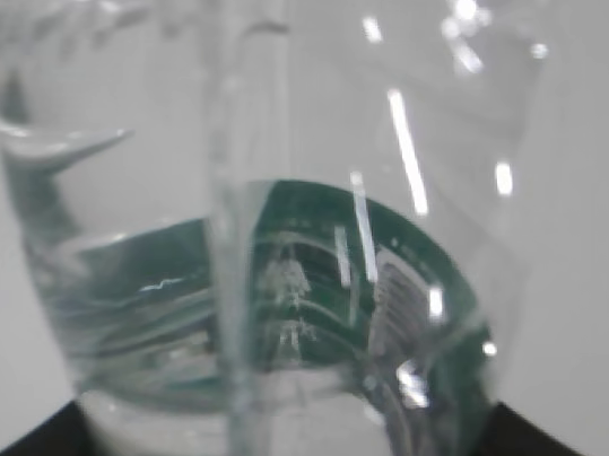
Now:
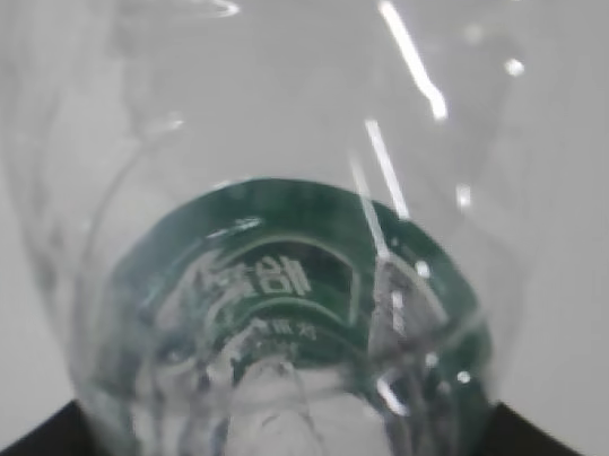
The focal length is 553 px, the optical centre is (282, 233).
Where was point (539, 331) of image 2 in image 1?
hidden
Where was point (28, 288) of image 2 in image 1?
[6, 234]
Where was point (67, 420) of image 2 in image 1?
on the gripper
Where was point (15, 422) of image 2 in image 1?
out of view
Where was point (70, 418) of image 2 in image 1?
on the gripper
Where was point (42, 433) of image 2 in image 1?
on the gripper
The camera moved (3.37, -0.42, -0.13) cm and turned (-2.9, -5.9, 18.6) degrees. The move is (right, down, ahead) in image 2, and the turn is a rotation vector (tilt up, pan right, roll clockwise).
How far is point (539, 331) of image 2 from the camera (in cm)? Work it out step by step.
Match in image 1: hidden, so can't triangulate
Depth ≈ 30.8 cm
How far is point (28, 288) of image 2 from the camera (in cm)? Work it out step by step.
Match in image 1: (6, 234)
Lens distortion: small
Without the rotation = (6, 234) rotated by (2.9, 5.9, -18.6) degrees = (83, 282)
Shift in x = 83 − 28 = 55 px
Pixels from centre = 83 − 282 = -199 px
Depth = (focal length × move right − pixels from centre × move ahead) / shift = (553 × 3.37 − (-199) × (-0.13)) / 55 = (1863.61 − 25.87) / 55 = 1837.74 / 55 = 33.4 cm
